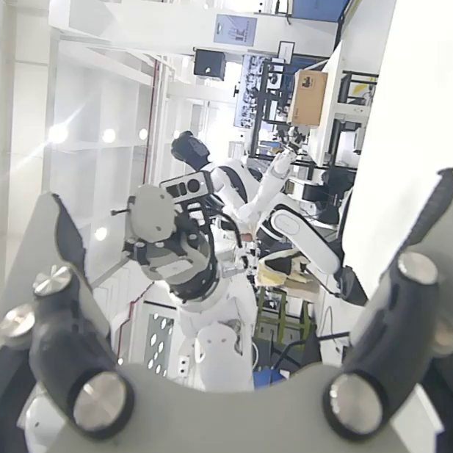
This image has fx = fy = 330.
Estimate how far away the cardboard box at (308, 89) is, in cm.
163.9
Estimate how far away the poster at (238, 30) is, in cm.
526.4
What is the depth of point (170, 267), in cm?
34.8
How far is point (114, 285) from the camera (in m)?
5.66
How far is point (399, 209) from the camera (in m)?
0.43
